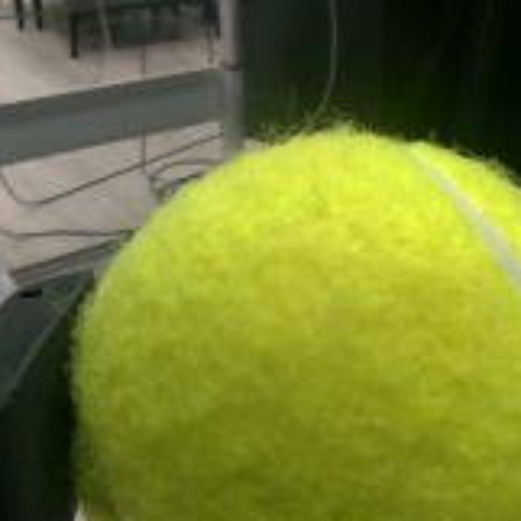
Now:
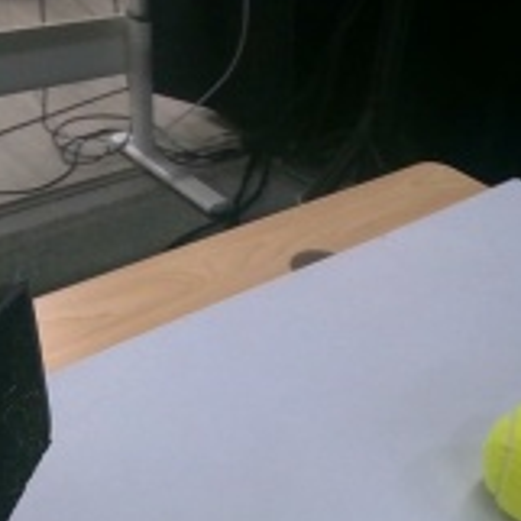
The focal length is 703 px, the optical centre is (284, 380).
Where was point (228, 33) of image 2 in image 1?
[316, 77]
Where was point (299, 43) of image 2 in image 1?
[385, 83]
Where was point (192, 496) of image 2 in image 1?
hidden
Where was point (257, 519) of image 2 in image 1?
hidden
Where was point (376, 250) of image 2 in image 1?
hidden
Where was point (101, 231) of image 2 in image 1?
hidden
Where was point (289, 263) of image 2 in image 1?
hidden
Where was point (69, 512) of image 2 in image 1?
hidden
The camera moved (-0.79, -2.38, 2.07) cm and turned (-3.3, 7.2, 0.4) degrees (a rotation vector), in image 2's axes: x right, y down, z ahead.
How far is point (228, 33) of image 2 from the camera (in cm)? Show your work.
Match in image 1: (316, 77)
Lens distortion: small
Corrected for the turn = (316, 77) rotated by (3.3, -7.2, -0.4) degrees = (225, 27)
Disparity in y = 27 - 33 = -6 px, too small to triangulate
Depth ≈ 185.2 cm
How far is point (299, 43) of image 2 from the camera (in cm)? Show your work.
Match in image 1: (385, 83)
Lens distortion: small
Corrected for the turn = (385, 83) rotated by (3.3, -7.2, -0.4) degrees = (295, 37)
Disparity in y = 37 - 43 = -6 px, too small to triangulate
Depth ≈ 178.9 cm
